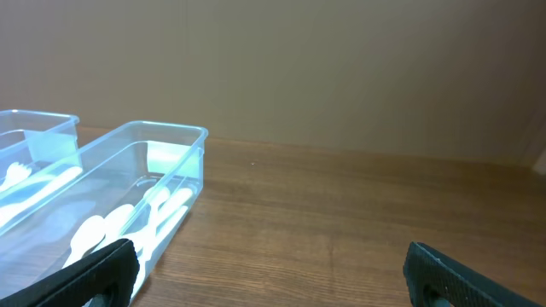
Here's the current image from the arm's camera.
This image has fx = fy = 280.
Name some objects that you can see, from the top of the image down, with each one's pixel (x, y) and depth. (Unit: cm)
clear plastic bin: [31, 141], 41.6 cm
clear plastic bin: [138, 181], 45.6 cm
white plastic spoon: [90, 233], 32.9 cm

